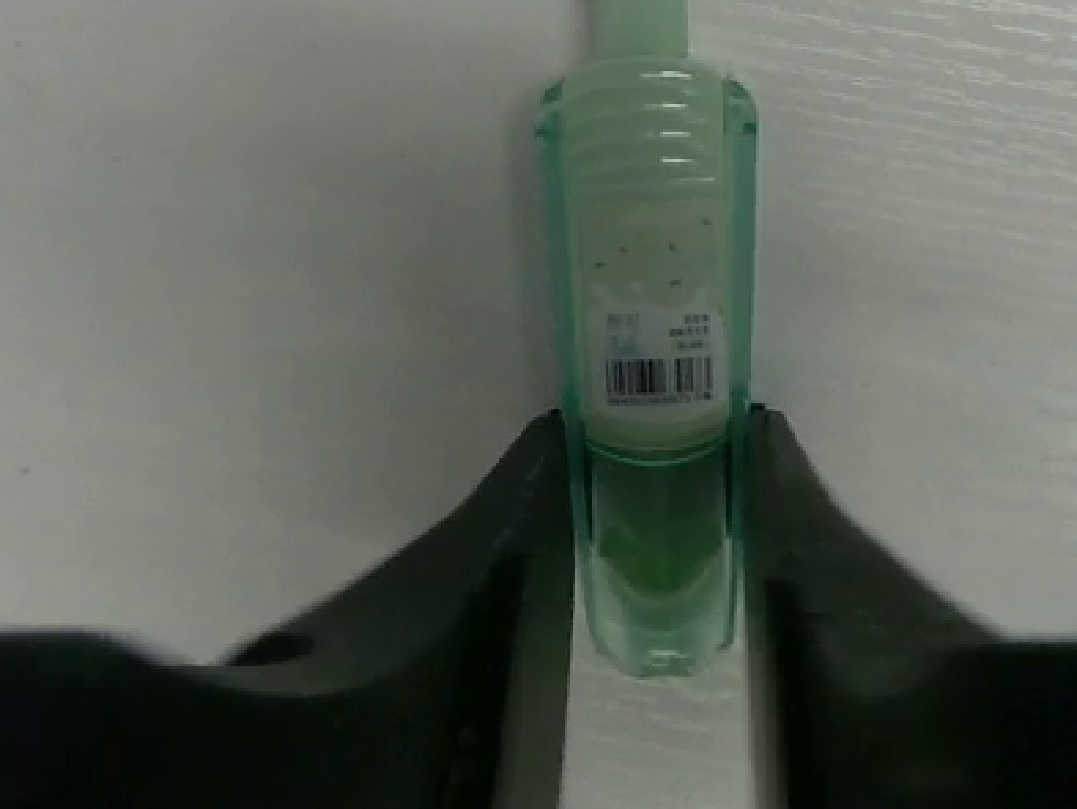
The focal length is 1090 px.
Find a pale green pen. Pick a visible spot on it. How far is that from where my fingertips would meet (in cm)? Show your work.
Where the fingertips would meet: pixel (663, 442), depth ≈ 14.9 cm
Pale green pen: pixel (645, 130), depth ≈ 12.4 cm
Ahead = object depth − fingertip depth = 12.4 − 14.9 = -2.5 cm
Right of the fingertips ≈ -0.1 cm
Down from the fingertips ≈ -3.9 cm
Total distance = √(ahead² + right² + down²) = √((-2.5)² + (-0.1)² + (-3.9)²) = 4.6 cm
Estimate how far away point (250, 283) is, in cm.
14.2
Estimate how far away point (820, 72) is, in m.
0.132
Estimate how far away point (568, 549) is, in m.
0.124
